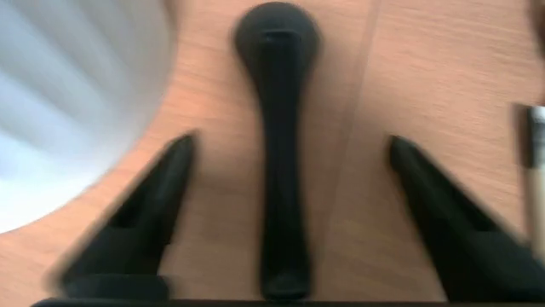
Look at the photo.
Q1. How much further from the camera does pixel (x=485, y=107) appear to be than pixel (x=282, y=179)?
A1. Compared with pixel (x=282, y=179), pixel (x=485, y=107) is farther from the lens by 2.5 centimetres.

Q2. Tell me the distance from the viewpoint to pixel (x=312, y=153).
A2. The range from the camera to pixel (x=312, y=153) is 14.6 centimetres.

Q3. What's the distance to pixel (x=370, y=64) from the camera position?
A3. Pixel (x=370, y=64) sits 16.6 centimetres from the camera.

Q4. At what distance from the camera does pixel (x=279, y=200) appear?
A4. Pixel (x=279, y=200) sits 12.8 centimetres from the camera.

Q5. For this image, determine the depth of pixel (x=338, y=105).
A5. The distance between the lens and pixel (x=338, y=105) is 15.6 centimetres.

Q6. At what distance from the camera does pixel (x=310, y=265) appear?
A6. Along the camera's viewing axis, pixel (x=310, y=265) is 12.4 centimetres out.

